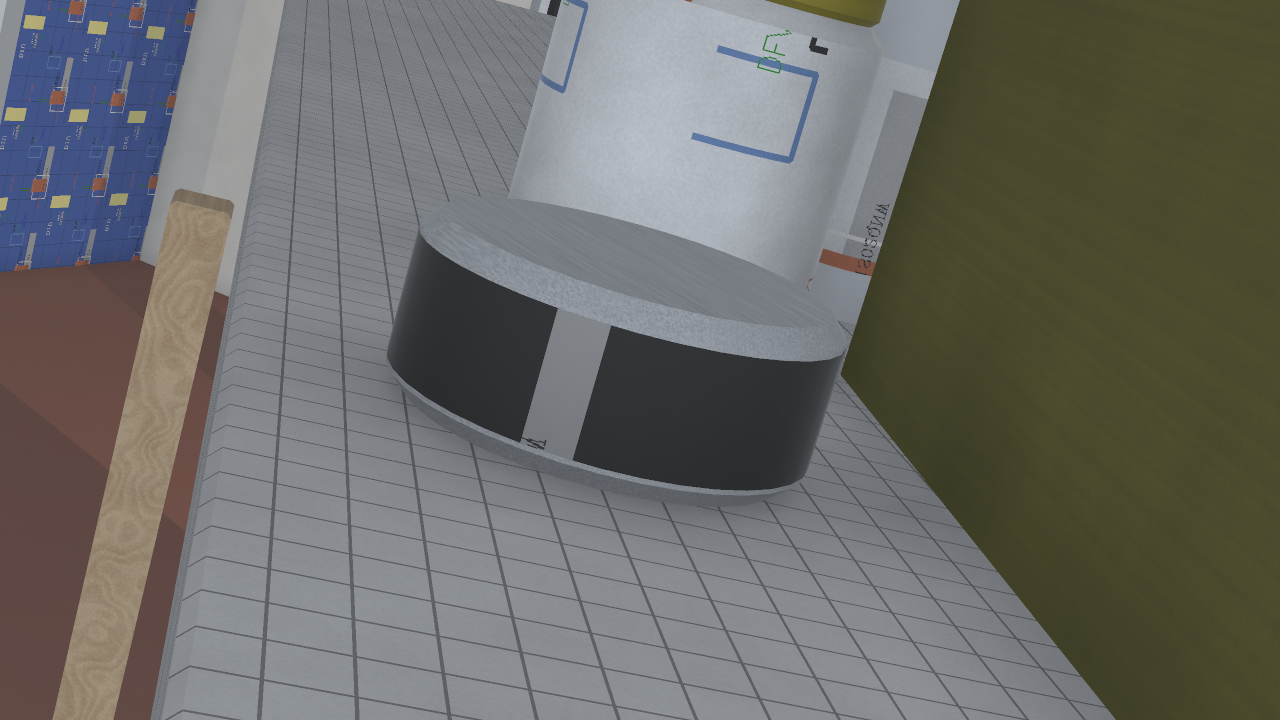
(1) what is distance of the can seen at x=613, y=352 to the camera
Roughly is fine.
Solution: 32cm
(2) Estimate, in the real 3D scene, the distance from the point at x=560, y=66 to the can seen at x=613, y=352. Roughly is fine.
Solution: 17cm
(3) Tell which is farther away: the point at x=667, y=703 or the point at x=560, y=66.
Solution: the point at x=560, y=66
(4) So how far is the point at x=898, y=402 from the point at x=784, y=435? Roughly is fine.
Solution: 10cm
(5) Is the point at x=881, y=84 nearer than 100cm to the camera or not? (yes/no)
Solution: yes
(6) Of the point at x=898, y=402 and the point at x=784, y=435, which has the smaller depth?
Solution: the point at x=784, y=435
(7) Could you check if the point at x=591, y=49 is closer to the camera than 30cm? (yes/no)
Solution: no
(8) What's the spatial distance between the point at x=591, y=49 and the point at x=394, y=281? Roughly is fine.
Solution: 8cm
